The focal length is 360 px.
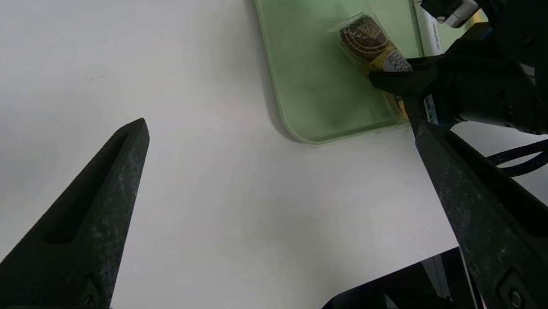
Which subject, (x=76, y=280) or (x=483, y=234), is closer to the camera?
(x=76, y=280)

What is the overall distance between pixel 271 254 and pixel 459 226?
0.24 meters

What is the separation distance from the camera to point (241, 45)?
1.082 feet

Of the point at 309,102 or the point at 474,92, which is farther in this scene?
the point at 309,102

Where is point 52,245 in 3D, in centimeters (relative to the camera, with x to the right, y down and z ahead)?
(-4.6, 1.9, 7.2)

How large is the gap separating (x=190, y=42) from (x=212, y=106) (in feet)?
0.20

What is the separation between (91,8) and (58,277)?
0.928ft

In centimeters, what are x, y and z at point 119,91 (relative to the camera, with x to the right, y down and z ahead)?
(-12.7, -5.2, 28.8)

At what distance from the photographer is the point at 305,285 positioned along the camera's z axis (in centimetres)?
33.3

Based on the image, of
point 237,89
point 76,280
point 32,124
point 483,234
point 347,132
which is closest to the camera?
point 76,280

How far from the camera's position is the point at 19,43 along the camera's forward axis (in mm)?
264

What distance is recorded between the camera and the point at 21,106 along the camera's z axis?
0.26m

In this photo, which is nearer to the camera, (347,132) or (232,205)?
(232,205)

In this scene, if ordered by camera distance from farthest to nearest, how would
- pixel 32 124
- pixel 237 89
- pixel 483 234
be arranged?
pixel 237 89 → pixel 32 124 → pixel 483 234

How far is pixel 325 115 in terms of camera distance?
353 mm

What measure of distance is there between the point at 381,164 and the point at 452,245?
0.12m

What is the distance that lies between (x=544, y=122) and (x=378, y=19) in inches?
7.91

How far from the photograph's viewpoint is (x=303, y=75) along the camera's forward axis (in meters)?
0.35

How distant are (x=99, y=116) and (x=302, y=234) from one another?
204 millimetres

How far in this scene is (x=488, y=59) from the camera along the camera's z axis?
0.27 metres

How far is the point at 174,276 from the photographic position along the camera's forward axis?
0.29 meters

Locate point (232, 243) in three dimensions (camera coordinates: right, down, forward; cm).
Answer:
(-3.6, 7.7, 31.2)

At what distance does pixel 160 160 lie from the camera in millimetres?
295
